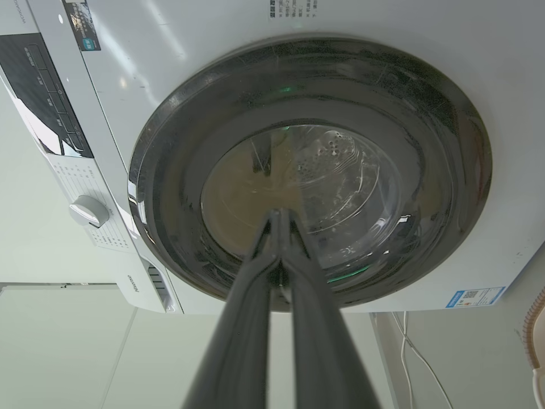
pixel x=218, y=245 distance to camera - 0.485 m
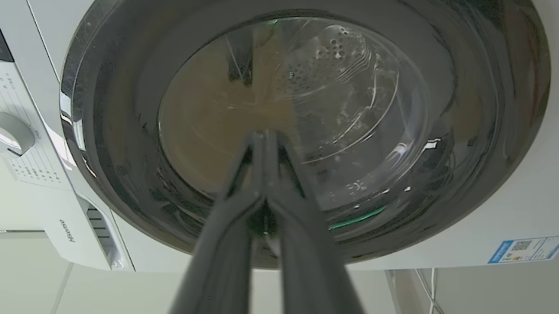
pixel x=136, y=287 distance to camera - 1.513 m
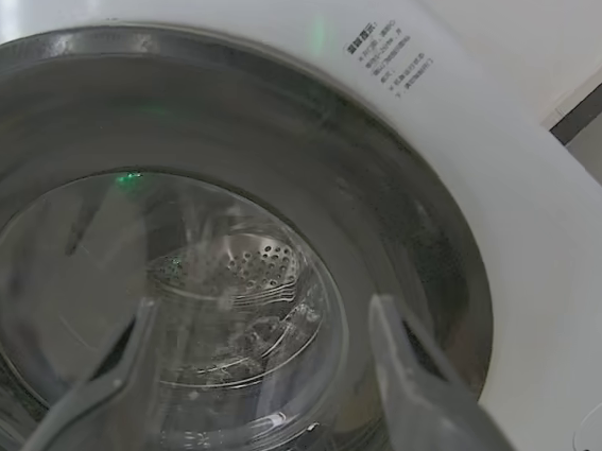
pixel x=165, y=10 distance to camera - 0.330 m
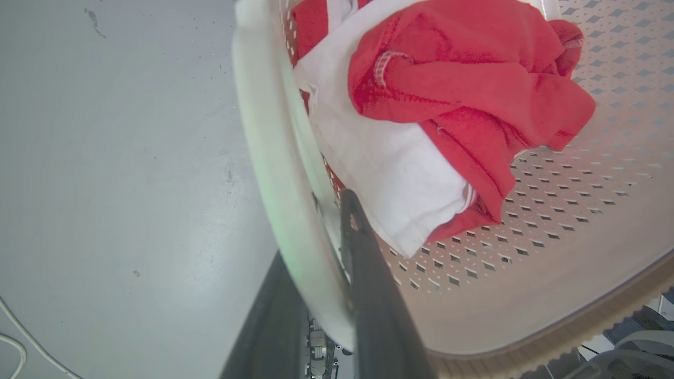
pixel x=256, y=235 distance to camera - 0.440 m
